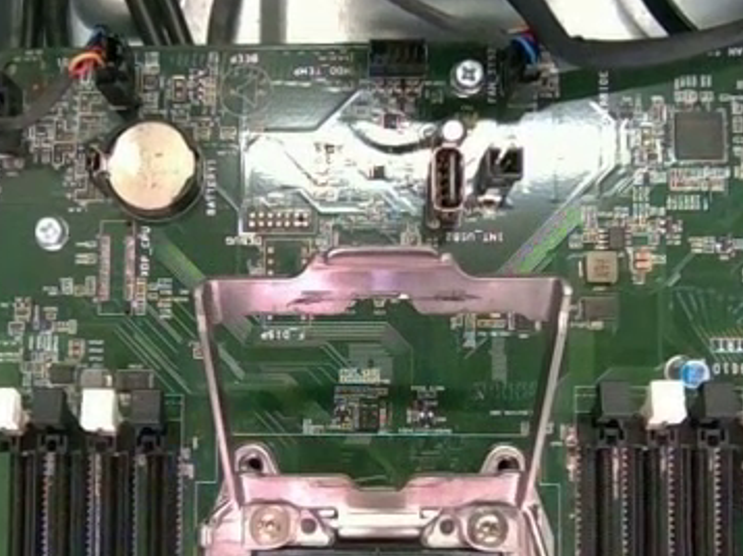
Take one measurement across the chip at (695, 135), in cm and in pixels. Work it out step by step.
Real size ≈ 1.2 cm
Edge pixels: (673, 135), (725, 135)
Size in the image = 725 − 673 = 52 px
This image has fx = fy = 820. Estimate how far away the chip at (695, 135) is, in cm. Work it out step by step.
Depth = focal length × real size / size in the image = 820 × 1.2 / 52 = 18.9 cm
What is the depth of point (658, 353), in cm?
18.0
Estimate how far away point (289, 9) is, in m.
0.204
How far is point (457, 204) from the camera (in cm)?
17.5
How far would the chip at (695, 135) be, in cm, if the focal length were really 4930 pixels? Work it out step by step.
Depth = focal length × real size / size in the image = 4930 × 1.2 / 52 = 113.8 cm
